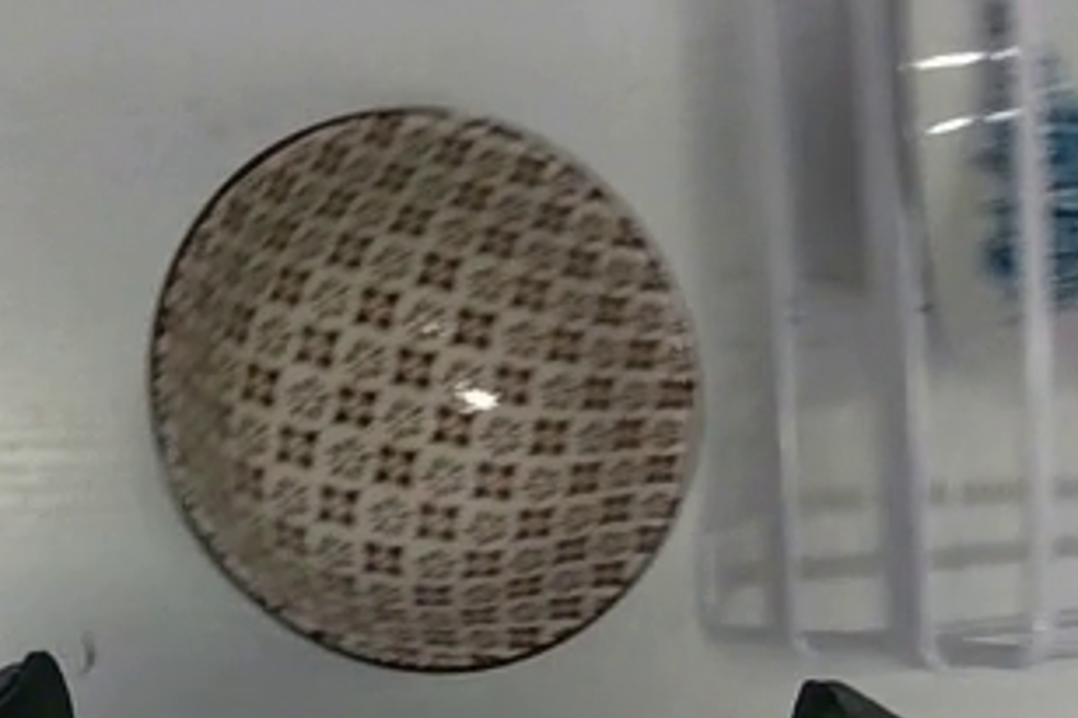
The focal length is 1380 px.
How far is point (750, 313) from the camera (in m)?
0.390
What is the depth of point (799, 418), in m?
0.395
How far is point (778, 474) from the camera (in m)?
0.393
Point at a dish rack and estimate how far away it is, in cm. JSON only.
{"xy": [1072, 495], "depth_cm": 42.3}
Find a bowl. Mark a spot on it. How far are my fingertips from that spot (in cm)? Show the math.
Where the fingertips would meet: pixel (426, 704), depth ≈ 14.9 cm
Bowl: pixel (421, 330), depth ≈ 33.2 cm
Ahead = object depth - fingertip depth = 33.2 - 14.9 = 18.3 cm
Right of the fingertips ≈ -0.9 cm
Down from the fingertips ≈ -6.9 cm
Distance = sqrt(ahead^2 + right^2 + down^2) = sqrt(18.3^2 + (-0.9)^2 + (-6.9)^2) = 19.6 cm
